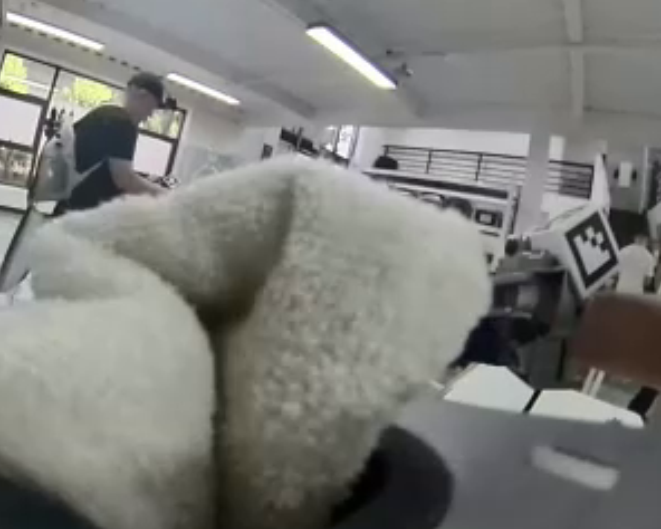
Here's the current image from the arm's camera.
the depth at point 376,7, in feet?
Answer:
About 7.9 feet from the camera.
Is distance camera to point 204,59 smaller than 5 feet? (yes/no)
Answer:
No.
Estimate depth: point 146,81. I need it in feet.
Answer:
Maybe 4.2 feet.
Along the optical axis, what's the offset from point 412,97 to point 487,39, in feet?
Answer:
Around -4.9 feet, I think.
